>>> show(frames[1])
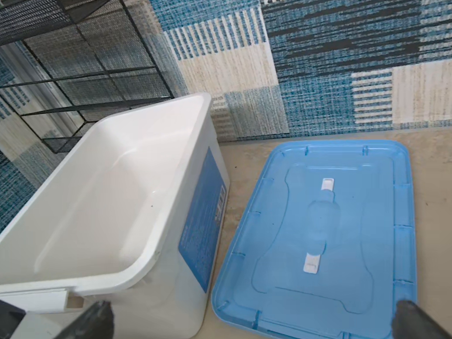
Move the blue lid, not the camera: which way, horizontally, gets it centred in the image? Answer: left
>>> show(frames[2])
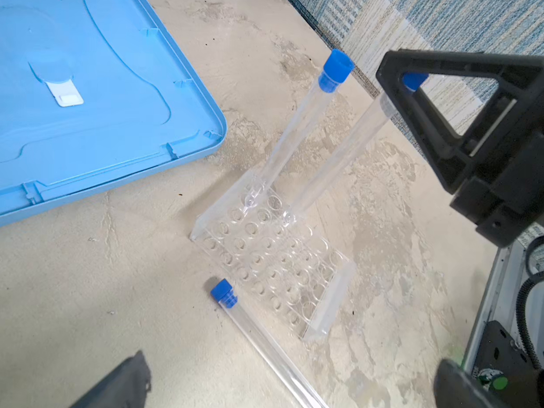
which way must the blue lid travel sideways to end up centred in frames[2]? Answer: right
